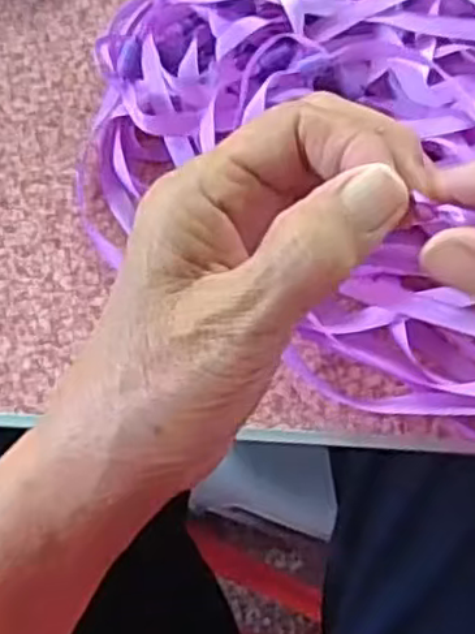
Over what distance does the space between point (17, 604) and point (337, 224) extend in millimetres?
145

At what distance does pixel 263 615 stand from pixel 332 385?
758 millimetres

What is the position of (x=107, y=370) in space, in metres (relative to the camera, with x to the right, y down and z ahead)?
(-0.035, 0.014, 0.233)

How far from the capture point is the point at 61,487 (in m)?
0.24

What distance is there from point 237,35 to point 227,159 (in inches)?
5.77

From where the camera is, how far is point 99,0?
38.8 cm

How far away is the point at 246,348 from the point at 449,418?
0.16 meters

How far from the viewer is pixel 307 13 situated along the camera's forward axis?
14.16 inches

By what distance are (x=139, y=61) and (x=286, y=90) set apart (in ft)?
0.22

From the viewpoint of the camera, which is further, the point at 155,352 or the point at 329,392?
the point at 329,392

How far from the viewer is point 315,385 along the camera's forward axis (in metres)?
0.35

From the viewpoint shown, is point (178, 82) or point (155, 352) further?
point (178, 82)

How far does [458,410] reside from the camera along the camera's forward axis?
0.35m

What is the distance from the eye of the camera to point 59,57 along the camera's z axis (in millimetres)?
383

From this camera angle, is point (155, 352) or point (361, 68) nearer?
point (155, 352)

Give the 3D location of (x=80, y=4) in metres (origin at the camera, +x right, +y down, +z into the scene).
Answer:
(-0.077, -0.151, 0.388)

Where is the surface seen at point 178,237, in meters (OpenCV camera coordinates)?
(-0.016, -0.022, 0.227)

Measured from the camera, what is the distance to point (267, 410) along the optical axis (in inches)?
13.80

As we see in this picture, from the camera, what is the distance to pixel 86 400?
0.778 ft

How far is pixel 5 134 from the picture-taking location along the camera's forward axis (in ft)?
1.23

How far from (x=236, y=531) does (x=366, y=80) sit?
2.512ft
